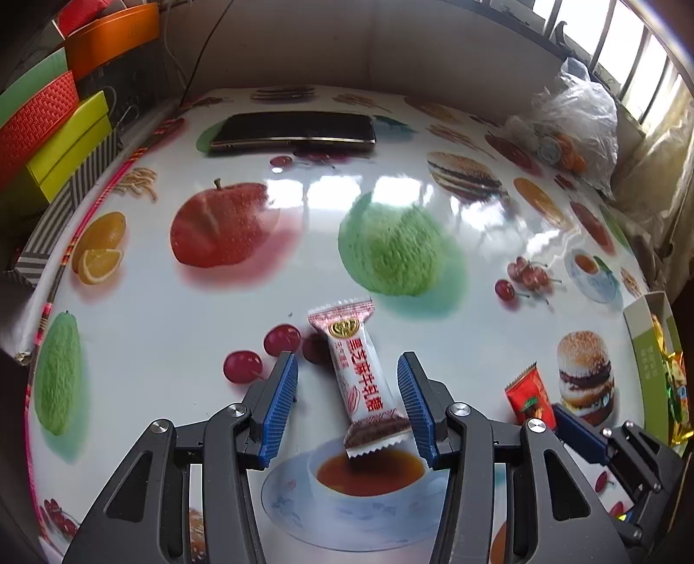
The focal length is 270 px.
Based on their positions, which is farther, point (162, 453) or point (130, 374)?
point (130, 374)

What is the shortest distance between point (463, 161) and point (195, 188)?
0.864 ft

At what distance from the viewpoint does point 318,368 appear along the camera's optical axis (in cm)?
12.8

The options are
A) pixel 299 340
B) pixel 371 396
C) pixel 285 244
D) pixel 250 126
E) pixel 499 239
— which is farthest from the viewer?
pixel 250 126

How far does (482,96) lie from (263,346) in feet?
1.672

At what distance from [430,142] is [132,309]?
0.316 metres

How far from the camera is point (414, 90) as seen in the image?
34.3 cm

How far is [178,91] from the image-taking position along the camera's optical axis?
0.286 m

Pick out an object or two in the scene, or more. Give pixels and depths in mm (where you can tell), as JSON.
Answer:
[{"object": "plastic bag", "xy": [573, 117]}, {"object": "printed tablecloth", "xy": [173, 329], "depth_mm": 127}, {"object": "phone", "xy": [295, 130], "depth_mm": 220}, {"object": "red candy", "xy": [526, 399], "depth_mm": 114}]

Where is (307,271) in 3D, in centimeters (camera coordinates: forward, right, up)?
(15.4, -2.2, 1.2)

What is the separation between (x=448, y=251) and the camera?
174mm

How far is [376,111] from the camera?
0.922 feet

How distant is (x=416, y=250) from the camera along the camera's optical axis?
0.170 meters

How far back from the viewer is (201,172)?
192mm

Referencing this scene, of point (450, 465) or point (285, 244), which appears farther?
point (285, 244)

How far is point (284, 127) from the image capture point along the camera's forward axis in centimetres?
22.2

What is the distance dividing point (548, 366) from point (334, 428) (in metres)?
0.146

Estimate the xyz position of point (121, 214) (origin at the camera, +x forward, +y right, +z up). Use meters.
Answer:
(0.162, -0.192, 0.066)
